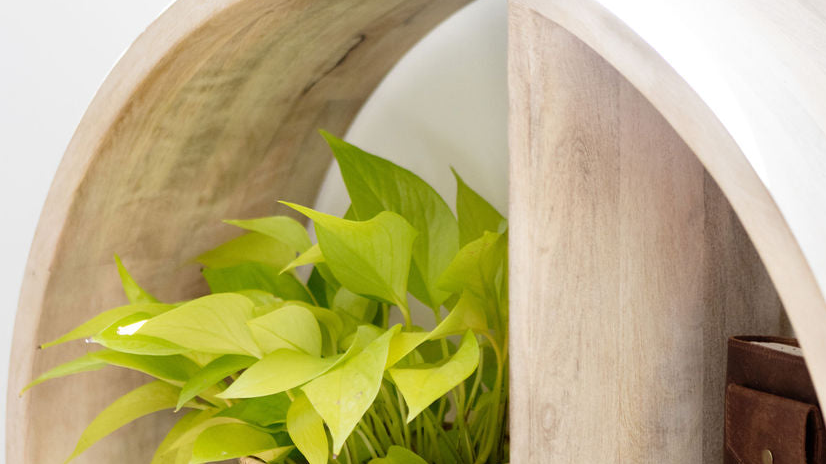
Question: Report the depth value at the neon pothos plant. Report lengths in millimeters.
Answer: 1098 millimeters

